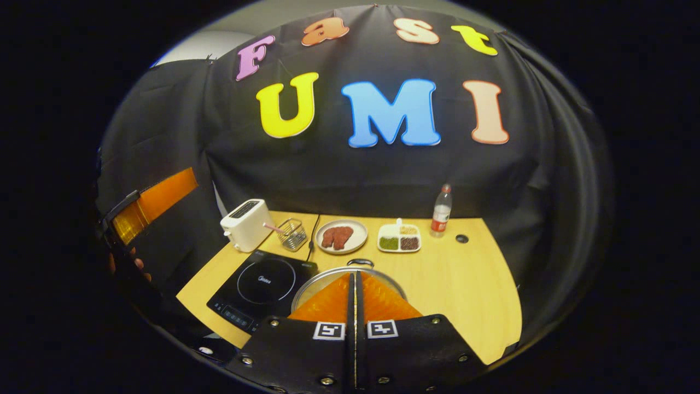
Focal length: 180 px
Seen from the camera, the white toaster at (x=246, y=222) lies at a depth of 0.589 meters.
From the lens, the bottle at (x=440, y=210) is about 0.554 meters away.
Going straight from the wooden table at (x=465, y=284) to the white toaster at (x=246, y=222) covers 0.792 meters.
